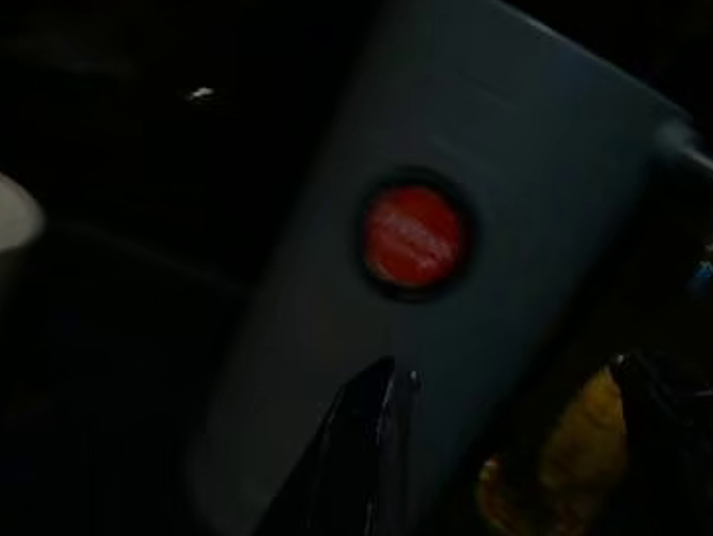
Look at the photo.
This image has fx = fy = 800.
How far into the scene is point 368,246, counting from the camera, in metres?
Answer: ~0.265 metres
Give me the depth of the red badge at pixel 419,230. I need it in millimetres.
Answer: ~257 millimetres
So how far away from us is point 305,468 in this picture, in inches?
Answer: ~3.3 inches
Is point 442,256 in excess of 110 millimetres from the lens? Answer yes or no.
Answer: Yes
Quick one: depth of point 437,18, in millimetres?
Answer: ~249 millimetres
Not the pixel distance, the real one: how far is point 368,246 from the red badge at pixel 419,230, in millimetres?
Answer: ~19 millimetres
